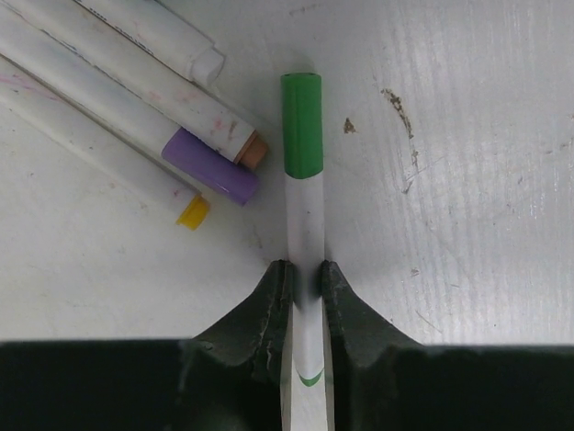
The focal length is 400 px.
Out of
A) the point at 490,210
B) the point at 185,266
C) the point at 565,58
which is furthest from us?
the point at 185,266

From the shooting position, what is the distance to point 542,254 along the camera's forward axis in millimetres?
139

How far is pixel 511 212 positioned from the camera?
133 mm

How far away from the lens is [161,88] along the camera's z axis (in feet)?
0.397

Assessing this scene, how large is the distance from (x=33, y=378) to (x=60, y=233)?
142 mm

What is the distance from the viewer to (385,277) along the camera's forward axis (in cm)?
15.1

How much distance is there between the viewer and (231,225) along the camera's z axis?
148mm

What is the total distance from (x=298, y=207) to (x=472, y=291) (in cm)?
7.7

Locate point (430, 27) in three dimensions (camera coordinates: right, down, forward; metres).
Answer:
(0.041, -0.054, 0.112)

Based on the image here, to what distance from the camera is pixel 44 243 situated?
16.2 centimetres

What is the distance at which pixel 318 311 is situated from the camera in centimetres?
9.4

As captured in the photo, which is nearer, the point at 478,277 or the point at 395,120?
the point at 395,120

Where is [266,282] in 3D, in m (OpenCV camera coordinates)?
(-0.006, 0.019, 0.113)

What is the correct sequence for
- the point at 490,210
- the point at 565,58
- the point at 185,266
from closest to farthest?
the point at 565,58, the point at 490,210, the point at 185,266

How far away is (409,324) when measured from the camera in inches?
6.27

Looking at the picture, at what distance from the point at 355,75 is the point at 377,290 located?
0.081 metres

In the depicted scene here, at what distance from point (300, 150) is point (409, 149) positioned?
1.41 inches

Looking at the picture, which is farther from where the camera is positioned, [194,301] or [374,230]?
[194,301]

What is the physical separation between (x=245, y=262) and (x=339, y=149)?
57mm

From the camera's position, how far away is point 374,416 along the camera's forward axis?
30 mm

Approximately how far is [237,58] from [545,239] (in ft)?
0.401

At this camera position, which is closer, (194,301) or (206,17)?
(206,17)

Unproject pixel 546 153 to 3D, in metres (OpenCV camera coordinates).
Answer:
(0.084, -0.020, 0.123)
